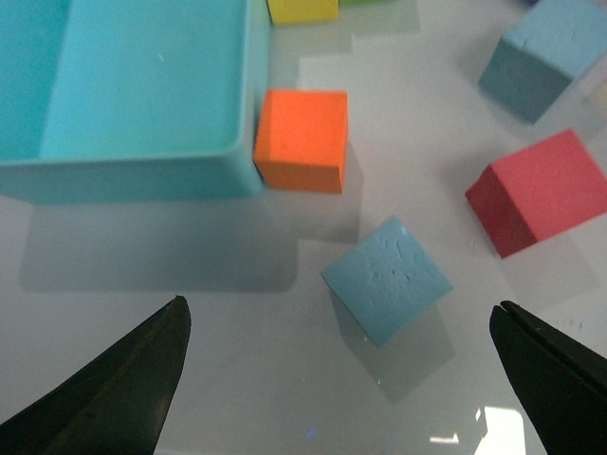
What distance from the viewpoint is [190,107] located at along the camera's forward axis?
0.357m

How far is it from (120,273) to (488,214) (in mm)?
304

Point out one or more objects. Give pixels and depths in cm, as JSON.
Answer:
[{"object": "mid-table blue block", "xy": [545, 52], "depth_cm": 26.1}]

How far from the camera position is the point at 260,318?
0.993ft

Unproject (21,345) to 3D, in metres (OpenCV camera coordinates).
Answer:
(-0.240, 0.096, 0.319)

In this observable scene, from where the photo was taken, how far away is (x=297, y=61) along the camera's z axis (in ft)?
1.181

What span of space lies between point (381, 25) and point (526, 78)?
14.7cm

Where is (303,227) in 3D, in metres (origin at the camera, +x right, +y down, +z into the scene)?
(0.001, -0.004, 0.318)

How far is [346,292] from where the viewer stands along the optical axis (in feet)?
0.771

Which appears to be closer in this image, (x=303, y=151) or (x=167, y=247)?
(x=303, y=151)

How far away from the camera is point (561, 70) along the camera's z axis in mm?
258

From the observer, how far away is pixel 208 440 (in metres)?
0.283

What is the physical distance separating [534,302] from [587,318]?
0.122ft

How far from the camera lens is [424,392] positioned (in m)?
0.275

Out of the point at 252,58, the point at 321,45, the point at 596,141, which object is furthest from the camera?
the point at 321,45

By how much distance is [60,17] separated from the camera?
0.394 meters

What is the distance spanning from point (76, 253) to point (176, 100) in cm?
16.8

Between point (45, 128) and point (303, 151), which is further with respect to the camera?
point (45, 128)
